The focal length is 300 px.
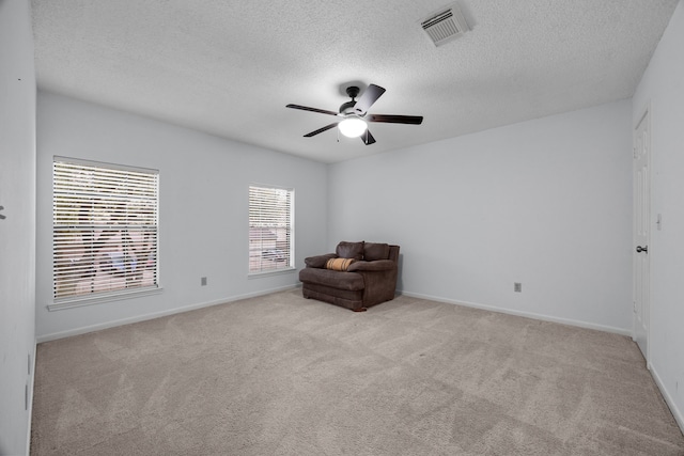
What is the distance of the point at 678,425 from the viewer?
1790 millimetres

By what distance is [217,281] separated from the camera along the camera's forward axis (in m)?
4.58

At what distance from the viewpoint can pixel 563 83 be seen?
295 cm

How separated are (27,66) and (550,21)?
343cm

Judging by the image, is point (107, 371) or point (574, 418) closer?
point (574, 418)

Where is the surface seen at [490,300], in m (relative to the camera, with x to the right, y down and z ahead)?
(2.09, 1.03, 4.25)

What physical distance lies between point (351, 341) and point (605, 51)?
11.0ft

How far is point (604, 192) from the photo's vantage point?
3.43 m

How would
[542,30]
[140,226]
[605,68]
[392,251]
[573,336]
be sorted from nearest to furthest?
[542,30] < [605,68] < [573,336] < [140,226] < [392,251]

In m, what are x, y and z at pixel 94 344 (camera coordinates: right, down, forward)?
(-2.48, 1.17, 3.01)

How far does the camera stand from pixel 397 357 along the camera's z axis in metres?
2.73

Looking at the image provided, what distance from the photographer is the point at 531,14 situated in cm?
200

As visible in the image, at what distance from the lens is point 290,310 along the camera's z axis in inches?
167

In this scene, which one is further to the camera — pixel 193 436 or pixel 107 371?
pixel 107 371

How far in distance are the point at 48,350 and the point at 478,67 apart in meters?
4.75

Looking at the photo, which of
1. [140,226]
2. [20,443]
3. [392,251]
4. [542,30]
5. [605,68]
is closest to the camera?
[20,443]

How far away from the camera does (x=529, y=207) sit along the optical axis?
393cm

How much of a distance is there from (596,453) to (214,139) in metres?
5.10

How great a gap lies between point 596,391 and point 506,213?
243 centimetres

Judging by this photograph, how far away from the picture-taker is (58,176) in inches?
126

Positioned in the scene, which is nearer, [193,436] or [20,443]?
[20,443]

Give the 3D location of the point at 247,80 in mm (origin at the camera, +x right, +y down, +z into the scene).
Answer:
(-905, -1412, 2873)

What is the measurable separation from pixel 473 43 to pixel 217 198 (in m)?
3.83
